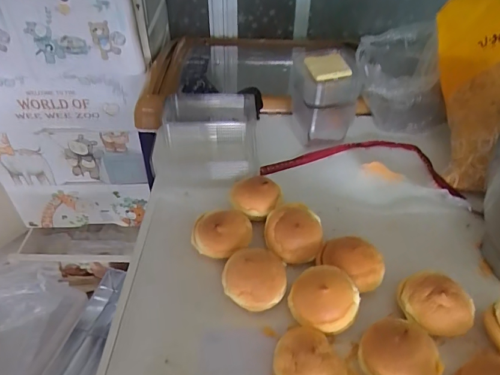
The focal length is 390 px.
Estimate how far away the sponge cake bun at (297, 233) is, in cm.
57.0
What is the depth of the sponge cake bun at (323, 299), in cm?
48.6
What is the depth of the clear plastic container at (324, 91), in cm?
77.2
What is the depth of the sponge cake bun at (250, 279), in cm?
51.7
